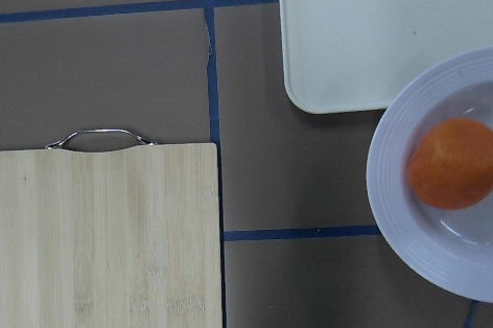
State whether the bamboo cutting board at (104, 238) lies to the right or left of the white round plate at (469, 251) as seen in the image. left
Is the orange at (458, 163) too wide relative to a 10 cm gripper opening? no
To move the orange at (458, 163) onto the spot where the white round plate at (469, 251) is, which way and how far in camera left/right, up/down and forward/back? (Unit: centimetres) Use signs: + is right and down and forward. [+4.5, +7.7, +6.2]
To reach the bamboo cutting board at (104, 238) in this image, which way should the orange at (458, 163) go vertically? down
